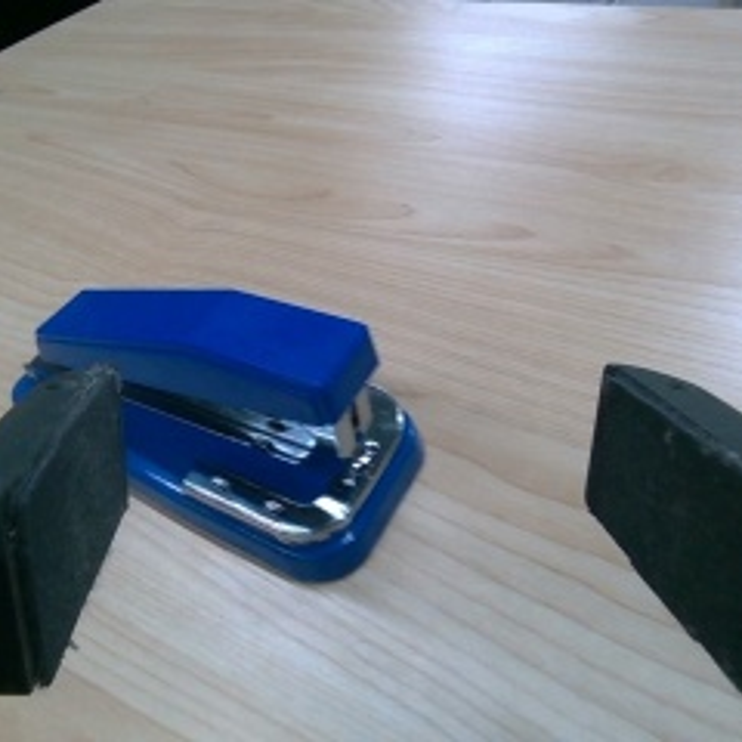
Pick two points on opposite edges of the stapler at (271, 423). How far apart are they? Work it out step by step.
Real size ≈ 11.6 cm
Edge pixels: (60, 313), (403, 492)
Size in the image = √((403 - 60)² + (492 - 313)²) = 387 px
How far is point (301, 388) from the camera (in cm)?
14.4
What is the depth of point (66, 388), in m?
0.088
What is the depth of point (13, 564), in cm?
6.6
